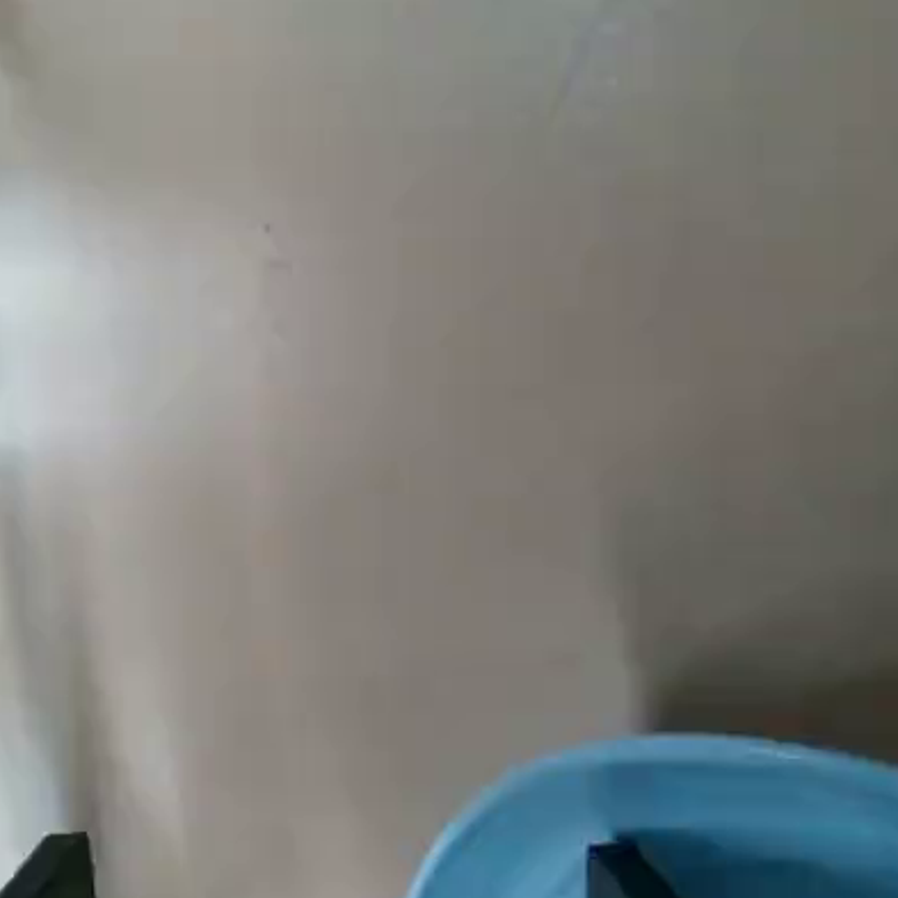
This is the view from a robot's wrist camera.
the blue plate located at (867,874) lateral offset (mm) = 68 to the right
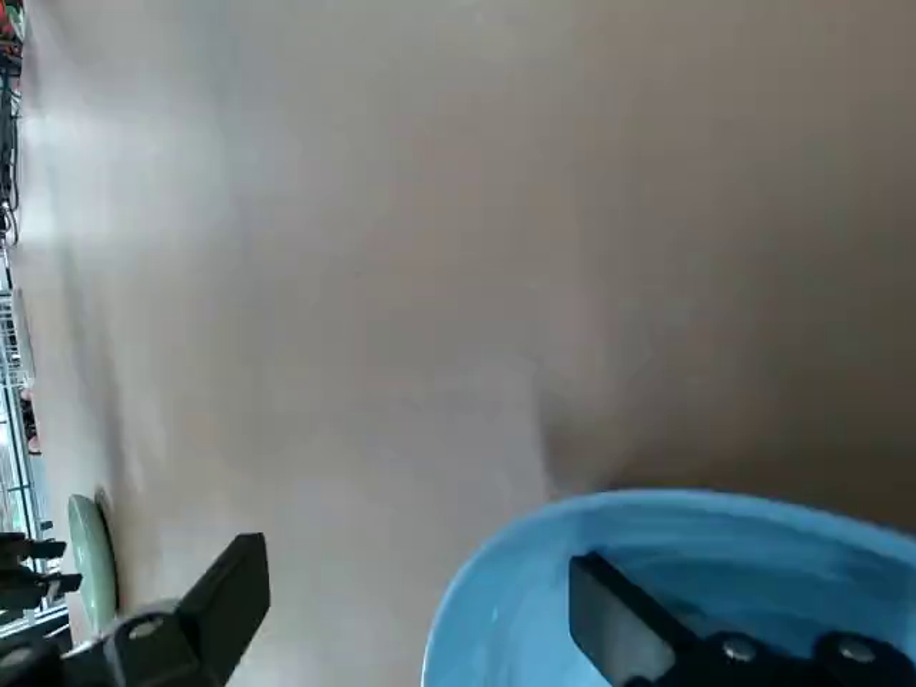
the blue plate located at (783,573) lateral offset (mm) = 72 to the right
